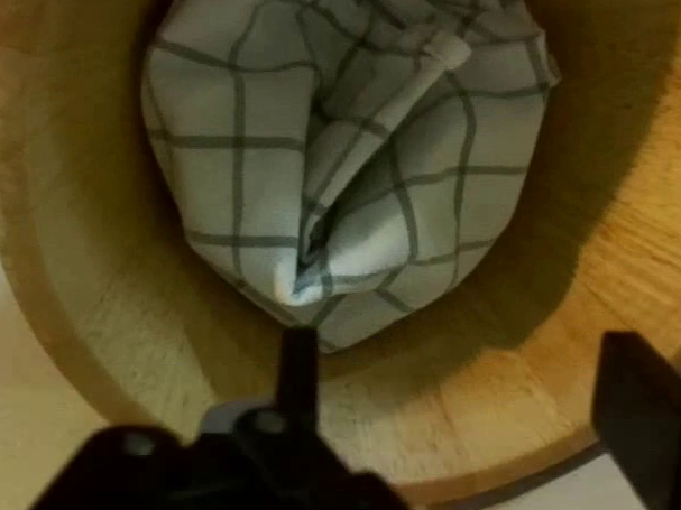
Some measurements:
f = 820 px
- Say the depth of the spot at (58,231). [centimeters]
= 28.0
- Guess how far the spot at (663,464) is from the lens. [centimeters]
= 13.7
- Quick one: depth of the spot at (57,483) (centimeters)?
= 10.4
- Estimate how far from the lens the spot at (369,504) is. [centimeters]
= 9.5
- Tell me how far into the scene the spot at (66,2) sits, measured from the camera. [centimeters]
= 24.7
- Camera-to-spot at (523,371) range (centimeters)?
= 37.6
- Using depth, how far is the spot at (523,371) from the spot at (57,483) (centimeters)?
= 29.8
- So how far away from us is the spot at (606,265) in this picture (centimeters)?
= 37.7
